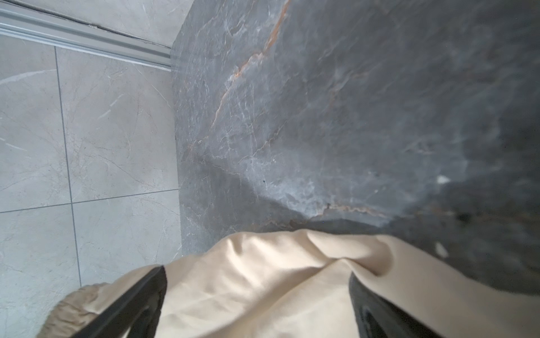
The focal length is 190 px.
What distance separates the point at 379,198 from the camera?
8.5 centimetres

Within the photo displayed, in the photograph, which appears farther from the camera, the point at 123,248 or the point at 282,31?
the point at 123,248

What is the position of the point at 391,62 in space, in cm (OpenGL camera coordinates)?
(5.4, 4.1, -7.8)

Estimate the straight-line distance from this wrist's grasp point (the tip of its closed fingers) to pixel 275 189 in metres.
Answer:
0.06

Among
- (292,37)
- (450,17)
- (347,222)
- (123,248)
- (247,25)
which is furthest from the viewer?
(123,248)

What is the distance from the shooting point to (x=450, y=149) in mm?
66

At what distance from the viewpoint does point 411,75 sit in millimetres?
73

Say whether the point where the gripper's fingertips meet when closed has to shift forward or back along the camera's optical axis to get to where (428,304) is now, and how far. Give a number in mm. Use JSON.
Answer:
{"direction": "back", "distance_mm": 29}

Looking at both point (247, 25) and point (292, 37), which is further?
point (247, 25)

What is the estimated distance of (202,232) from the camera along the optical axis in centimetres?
28.1

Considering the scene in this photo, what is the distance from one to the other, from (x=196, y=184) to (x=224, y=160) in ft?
0.34

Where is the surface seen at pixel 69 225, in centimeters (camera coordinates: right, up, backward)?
(-36.0, -10.1, -35.7)

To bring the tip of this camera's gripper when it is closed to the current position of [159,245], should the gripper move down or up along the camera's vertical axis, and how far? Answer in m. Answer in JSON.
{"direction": "down", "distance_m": 0.120}

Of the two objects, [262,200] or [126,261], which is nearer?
[262,200]

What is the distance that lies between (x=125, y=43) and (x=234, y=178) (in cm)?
37.4

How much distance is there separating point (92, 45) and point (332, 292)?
504 millimetres

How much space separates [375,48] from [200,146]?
0.741 feet

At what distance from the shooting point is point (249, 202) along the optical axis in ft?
0.57

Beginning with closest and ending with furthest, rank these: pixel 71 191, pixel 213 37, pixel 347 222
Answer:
pixel 347 222 → pixel 213 37 → pixel 71 191

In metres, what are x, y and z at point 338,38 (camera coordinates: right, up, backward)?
(0.039, 0.061, -0.095)

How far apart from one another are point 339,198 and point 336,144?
27 mm

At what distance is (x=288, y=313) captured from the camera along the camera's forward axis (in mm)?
116

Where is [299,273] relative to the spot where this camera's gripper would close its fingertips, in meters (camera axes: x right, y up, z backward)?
(0.025, -0.010, -0.023)

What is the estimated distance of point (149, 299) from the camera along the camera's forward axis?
0.08 metres

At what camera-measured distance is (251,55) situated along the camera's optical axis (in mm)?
155

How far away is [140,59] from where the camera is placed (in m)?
0.39

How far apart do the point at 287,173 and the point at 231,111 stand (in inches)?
3.63
